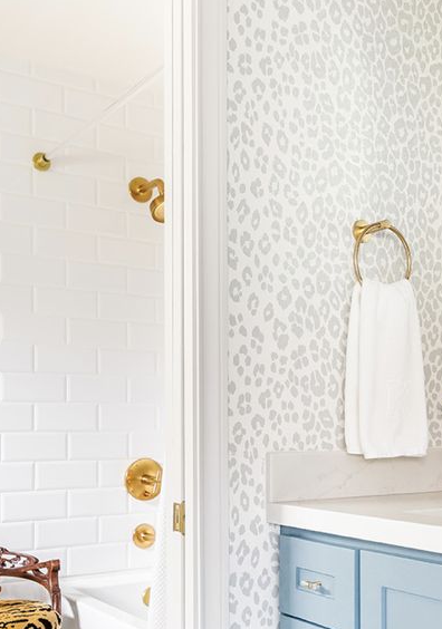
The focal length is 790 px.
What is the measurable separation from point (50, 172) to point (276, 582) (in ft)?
7.19

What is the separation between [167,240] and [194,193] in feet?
0.40

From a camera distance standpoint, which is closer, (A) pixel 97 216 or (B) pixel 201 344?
(B) pixel 201 344

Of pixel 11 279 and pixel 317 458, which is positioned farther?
pixel 11 279

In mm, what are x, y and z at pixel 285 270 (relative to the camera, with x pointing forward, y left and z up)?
(1800, -145, 97)

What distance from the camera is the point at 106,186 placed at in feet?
11.5

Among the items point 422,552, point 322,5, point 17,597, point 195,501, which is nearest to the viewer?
point 422,552

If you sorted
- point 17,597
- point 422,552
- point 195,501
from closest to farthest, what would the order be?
point 422,552
point 195,501
point 17,597

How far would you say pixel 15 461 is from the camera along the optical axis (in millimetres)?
3139

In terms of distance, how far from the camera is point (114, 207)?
3514 millimetres

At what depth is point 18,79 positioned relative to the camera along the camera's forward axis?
338 cm

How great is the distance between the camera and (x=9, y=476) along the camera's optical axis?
10.2 ft

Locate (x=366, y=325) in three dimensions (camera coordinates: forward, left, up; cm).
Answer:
(185, -34, -3)

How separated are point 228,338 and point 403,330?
18.4 inches

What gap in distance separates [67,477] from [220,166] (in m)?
1.91

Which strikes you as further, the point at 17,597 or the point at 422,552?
the point at 17,597

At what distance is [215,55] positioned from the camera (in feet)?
5.78

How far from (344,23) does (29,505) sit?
2.15 m

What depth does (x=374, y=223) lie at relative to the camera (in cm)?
194

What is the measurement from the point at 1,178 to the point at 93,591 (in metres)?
1.67

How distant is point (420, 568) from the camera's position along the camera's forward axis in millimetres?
1309

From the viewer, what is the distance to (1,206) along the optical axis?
3.26 meters

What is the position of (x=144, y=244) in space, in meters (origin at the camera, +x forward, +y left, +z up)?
(3.56, 0.33, 0.30)
